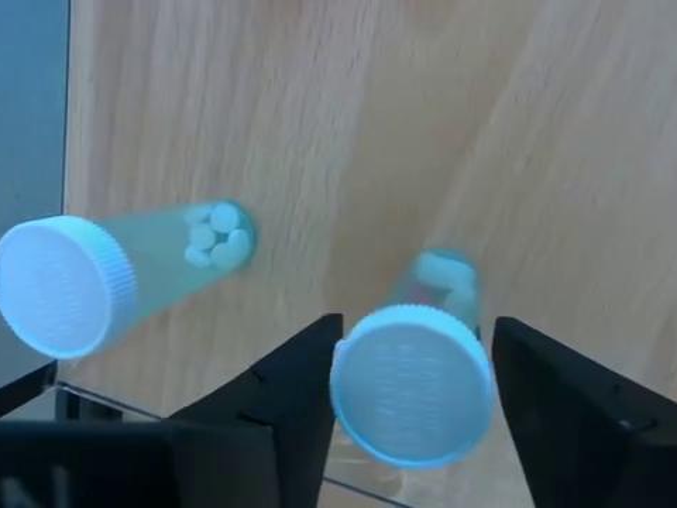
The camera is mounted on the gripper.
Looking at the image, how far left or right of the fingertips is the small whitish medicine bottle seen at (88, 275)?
left by 2.4 inches
